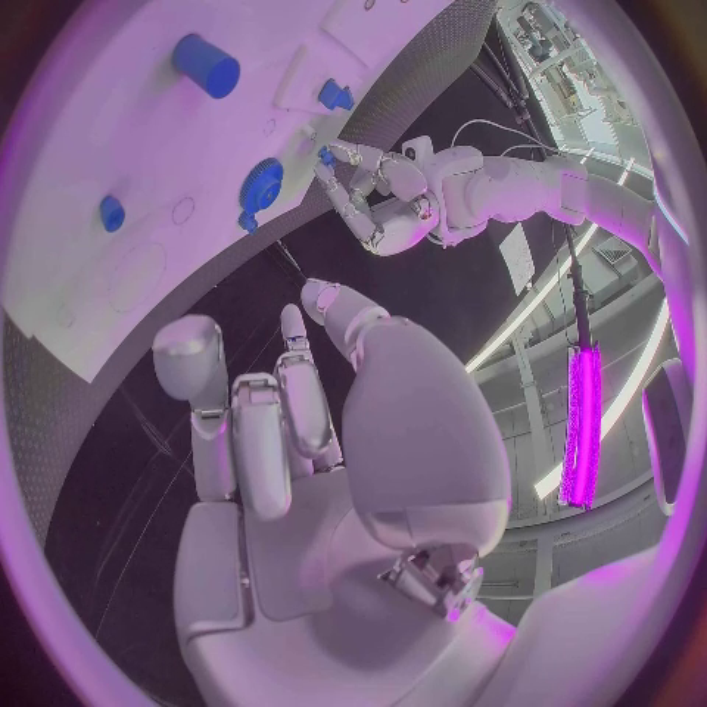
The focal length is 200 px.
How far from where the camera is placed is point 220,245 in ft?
0.712

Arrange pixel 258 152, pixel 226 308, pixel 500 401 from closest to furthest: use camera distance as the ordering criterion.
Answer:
1. pixel 258 152
2. pixel 226 308
3. pixel 500 401

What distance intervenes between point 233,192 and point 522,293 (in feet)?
4.350

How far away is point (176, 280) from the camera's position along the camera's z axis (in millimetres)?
174

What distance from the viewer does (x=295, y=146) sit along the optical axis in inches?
7.56

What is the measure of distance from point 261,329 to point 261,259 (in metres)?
0.262

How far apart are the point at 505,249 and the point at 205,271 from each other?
1.229 m

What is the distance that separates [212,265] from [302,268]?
666mm

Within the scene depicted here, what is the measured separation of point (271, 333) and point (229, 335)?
18.6 cm

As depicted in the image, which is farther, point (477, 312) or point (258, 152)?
point (477, 312)

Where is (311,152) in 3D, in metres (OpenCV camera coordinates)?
(-0.051, -0.233, 0.232)

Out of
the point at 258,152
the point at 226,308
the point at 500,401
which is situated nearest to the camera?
the point at 258,152

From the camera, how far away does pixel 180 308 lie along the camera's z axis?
0.729 feet

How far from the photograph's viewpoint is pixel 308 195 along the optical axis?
0.352 m

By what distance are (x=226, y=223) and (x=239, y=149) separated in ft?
0.286

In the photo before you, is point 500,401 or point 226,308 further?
point 500,401

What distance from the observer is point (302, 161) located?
23.4 cm

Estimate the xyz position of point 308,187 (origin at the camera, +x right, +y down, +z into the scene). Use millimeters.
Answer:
(-73, -251, 325)

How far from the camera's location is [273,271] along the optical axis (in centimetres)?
86.3

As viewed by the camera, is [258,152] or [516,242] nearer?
[258,152]

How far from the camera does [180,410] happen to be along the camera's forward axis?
1.881 feet

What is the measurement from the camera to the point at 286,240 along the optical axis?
2.719 feet

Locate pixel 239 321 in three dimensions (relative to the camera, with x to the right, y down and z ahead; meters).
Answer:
(-0.447, -0.104, 0.757)
